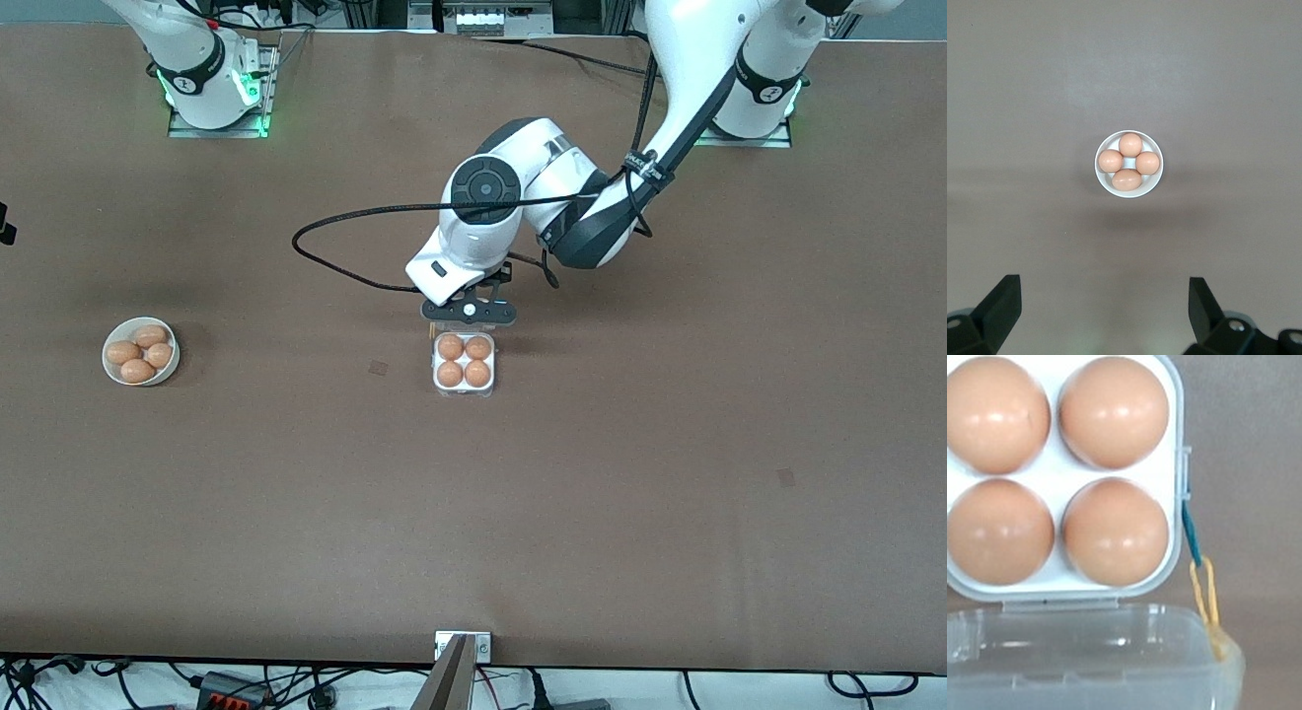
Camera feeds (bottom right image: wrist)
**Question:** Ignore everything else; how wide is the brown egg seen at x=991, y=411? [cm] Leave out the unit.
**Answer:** 4.3

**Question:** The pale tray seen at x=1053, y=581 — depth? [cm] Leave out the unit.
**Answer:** 24.1

